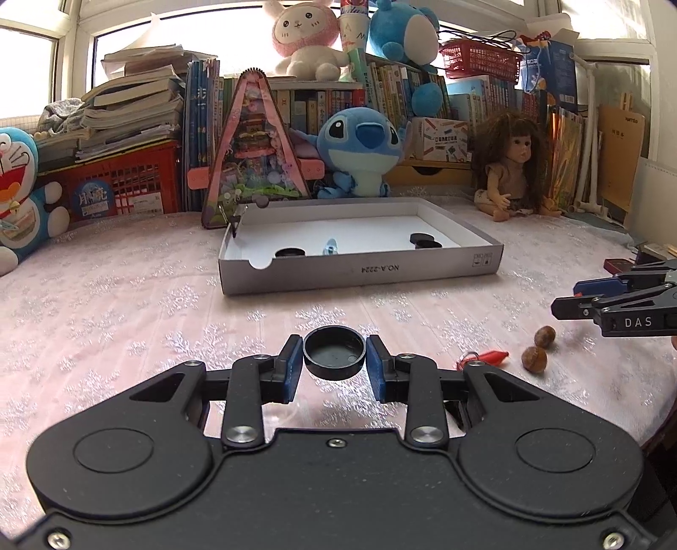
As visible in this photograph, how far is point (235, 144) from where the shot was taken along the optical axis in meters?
0.448

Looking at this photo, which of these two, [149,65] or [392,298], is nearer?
[392,298]

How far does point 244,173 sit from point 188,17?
54.9 cm

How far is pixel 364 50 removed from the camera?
21.68 inches

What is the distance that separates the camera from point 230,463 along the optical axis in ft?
0.165

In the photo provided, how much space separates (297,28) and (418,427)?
744 millimetres

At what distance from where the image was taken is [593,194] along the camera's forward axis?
0.657 meters

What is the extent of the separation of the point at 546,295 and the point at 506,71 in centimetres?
65.7

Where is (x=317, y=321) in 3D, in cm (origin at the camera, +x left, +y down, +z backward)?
(1.5, 4.4, -24.8)

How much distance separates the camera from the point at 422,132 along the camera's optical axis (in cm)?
60.8

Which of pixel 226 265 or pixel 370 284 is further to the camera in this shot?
pixel 370 284

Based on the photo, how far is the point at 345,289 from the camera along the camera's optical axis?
11.50 inches

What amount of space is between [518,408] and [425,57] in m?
0.781

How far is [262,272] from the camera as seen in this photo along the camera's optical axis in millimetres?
271

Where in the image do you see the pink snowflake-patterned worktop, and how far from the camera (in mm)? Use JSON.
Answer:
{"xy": [126, 321], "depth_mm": 229}

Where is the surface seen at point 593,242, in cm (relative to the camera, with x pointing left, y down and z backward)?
(-48.5, -4.5, -44.8)

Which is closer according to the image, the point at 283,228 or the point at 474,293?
the point at 474,293

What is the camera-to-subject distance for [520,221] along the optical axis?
529mm

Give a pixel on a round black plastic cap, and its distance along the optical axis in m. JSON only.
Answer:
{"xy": [334, 352], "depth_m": 0.157}
